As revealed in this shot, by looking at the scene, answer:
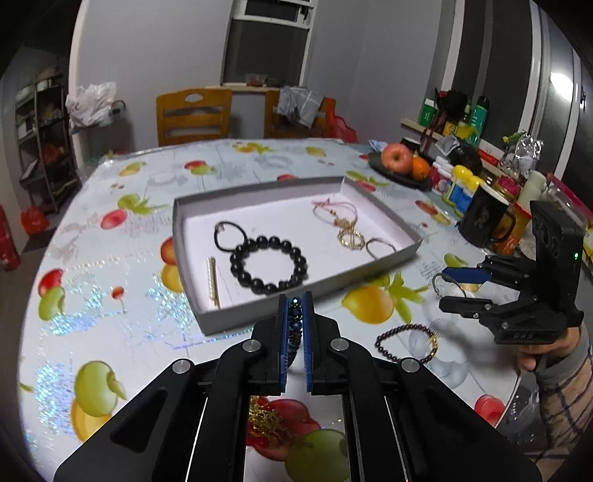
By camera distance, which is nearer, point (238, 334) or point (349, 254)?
point (238, 334)

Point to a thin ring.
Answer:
[379,246]

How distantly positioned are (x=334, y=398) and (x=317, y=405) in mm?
16

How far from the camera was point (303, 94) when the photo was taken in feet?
3.653

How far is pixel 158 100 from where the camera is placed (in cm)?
84.5

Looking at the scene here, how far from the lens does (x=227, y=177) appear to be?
42.2cm

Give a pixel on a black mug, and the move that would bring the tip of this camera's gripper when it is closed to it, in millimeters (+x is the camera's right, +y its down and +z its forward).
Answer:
(481, 220), offset (374, -84, 216)

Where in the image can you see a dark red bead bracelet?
(406,343)

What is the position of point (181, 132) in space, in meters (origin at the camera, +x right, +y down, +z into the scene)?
(-0.646, -0.631, 1.052)

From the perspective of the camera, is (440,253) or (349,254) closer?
(349,254)

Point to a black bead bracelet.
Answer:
(269, 265)

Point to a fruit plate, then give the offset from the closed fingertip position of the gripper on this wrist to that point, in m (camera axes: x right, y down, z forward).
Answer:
[402, 174], offset (0.273, -0.217, 0.396)

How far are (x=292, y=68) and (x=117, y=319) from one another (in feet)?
5.224

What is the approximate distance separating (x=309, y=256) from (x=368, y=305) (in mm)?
93

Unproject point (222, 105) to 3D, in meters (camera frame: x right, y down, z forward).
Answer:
(-0.389, -0.737, 0.993)

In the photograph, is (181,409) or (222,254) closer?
(181,409)

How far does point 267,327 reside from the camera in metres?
0.087

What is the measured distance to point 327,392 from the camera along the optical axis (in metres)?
0.062

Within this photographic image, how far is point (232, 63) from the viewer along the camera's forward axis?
101.4cm

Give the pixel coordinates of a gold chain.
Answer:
[350, 237]

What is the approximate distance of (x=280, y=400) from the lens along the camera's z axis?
149 millimetres

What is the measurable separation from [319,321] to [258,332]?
26 millimetres

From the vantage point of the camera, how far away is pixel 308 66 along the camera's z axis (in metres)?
1.134
